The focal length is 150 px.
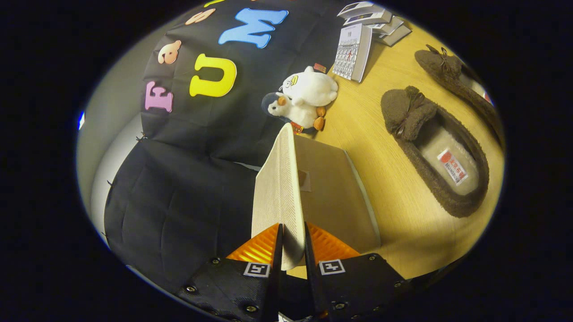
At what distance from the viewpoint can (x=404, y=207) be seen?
0.166 meters

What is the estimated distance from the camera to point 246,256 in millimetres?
83

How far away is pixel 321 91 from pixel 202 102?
28.84 inches

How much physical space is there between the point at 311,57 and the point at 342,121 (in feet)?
1.693

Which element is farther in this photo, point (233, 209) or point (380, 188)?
point (233, 209)

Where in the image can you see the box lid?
[277,188]

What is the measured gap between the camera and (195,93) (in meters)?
0.652

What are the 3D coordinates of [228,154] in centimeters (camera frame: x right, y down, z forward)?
(-45.6, -10.1, 102.0)

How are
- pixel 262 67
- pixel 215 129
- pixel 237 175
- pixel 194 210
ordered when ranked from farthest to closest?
1. pixel 237 175
2. pixel 215 129
3. pixel 194 210
4. pixel 262 67

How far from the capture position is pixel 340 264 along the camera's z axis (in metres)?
0.064

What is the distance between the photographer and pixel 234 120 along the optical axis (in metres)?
0.822

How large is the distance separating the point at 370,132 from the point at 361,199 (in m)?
0.165

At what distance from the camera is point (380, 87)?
250 millimetres

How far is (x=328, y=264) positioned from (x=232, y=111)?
92.3 centimetres

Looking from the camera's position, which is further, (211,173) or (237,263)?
(211,173)

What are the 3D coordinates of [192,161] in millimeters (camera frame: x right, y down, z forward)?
(-711, -46, 894)

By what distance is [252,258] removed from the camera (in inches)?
3.18

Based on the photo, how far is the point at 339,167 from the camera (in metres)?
0.268
